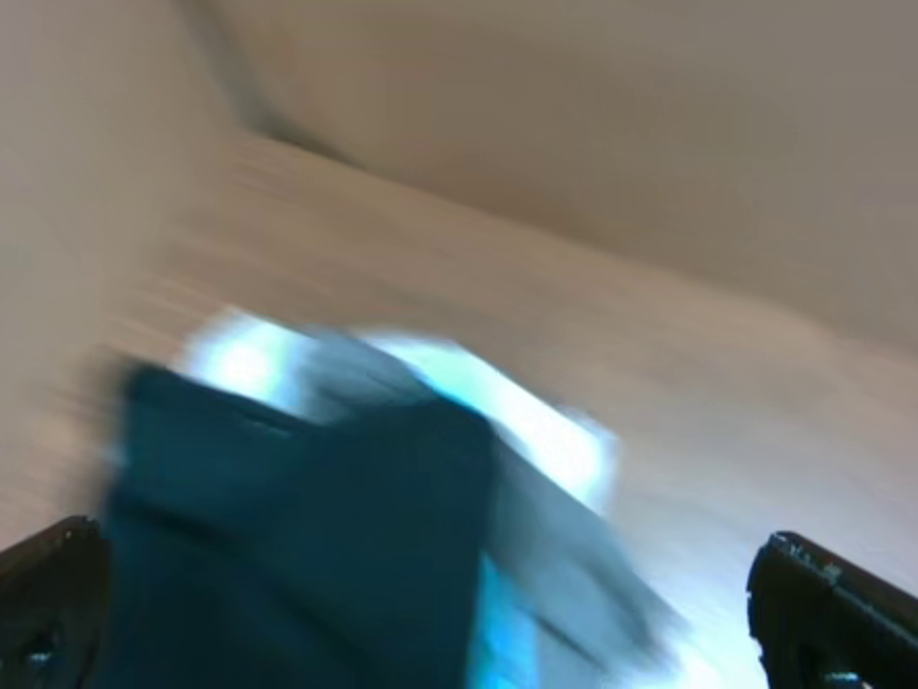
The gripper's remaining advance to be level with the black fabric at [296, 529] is 210 mm.
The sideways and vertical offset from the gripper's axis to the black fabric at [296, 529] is 76 mm to the left and 195 mm down.
